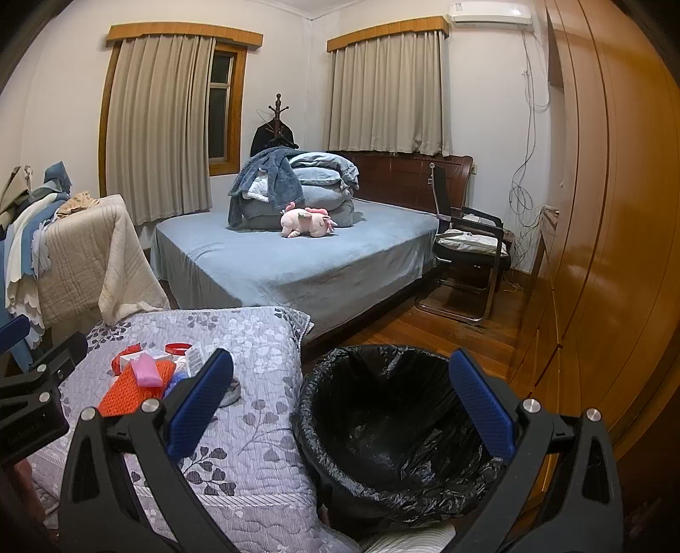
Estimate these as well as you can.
The camera sees the point at (387, 287) at a depth of 4.7 feet.
The camera sees the point at (218, 171) at a depth of 8.3 feet.
The camera sees the point at (476, 254) at a depth of 4.4 feet.
The camera sees the point at (423, 330) at a depth of 4.7 feet.
The camera sees the point at (369, 286) at a depth of 4.3 feet.
The camera sees the point at (512, 257) at a depth of 6.5 feet.
